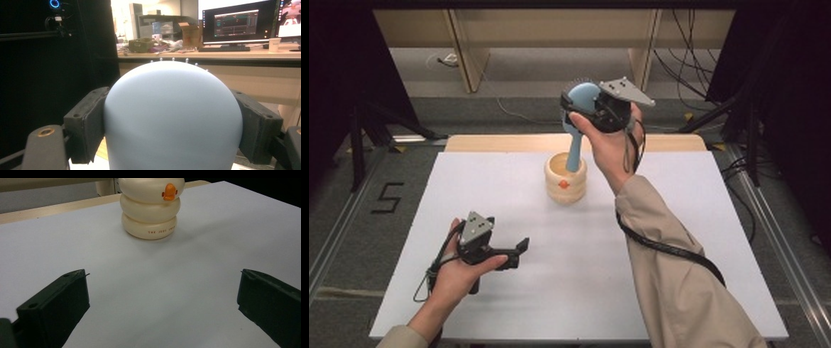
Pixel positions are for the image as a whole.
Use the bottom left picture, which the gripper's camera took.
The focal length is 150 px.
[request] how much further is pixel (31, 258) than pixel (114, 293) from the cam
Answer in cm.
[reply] 3.2
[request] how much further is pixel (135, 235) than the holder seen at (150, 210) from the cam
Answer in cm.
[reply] 3.7
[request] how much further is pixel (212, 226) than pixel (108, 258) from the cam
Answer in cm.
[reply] 9.1
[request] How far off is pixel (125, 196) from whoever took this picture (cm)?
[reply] 24.2
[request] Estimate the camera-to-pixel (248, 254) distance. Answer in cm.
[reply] 26.7
